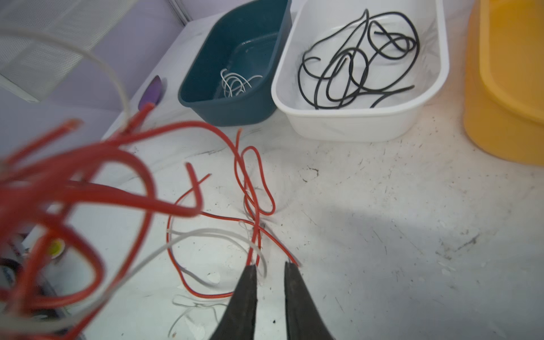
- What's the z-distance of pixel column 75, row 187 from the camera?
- 8.2cm
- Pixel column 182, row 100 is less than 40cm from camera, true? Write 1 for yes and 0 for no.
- 1
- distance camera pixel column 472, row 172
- 17.3cm
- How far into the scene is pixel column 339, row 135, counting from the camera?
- 21.2cm
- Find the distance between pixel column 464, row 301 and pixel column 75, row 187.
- 24.8cm
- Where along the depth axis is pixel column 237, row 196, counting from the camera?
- 25.4cm
